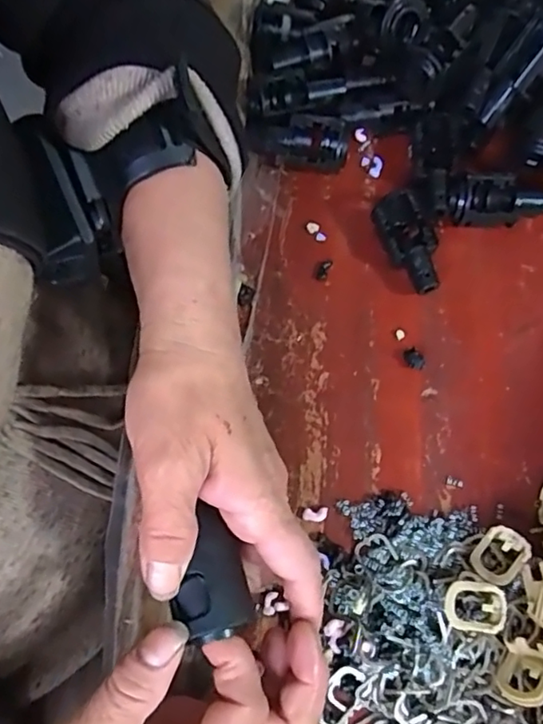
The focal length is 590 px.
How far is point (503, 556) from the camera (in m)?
0.264
